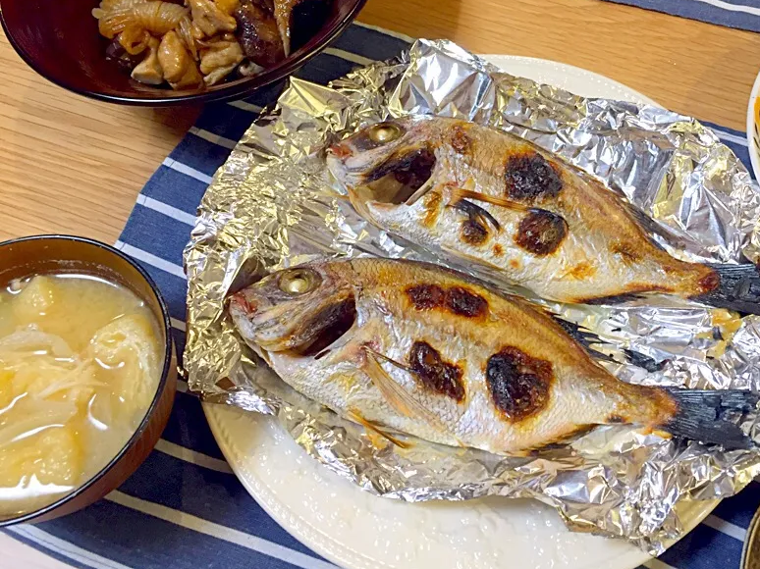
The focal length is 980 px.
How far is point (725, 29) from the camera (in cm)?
56.6
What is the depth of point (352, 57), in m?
0.556
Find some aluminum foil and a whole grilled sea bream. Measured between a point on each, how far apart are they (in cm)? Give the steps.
Aluminum foil: at (635, 335), depth ≈ 46.7 cm
Whole grilled sea bream: at (453, 361), depth ≈ 43.5 cm
Difference in the image plane ≈ 8.7 cm
Depth difference = 46.7 − 43.5 = 3.2 cm
Straight-line distance = √(difference in the image plane² + depth difference²) = √(8.7² + 3.2²) = 9.3 cm
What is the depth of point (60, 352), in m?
0.422
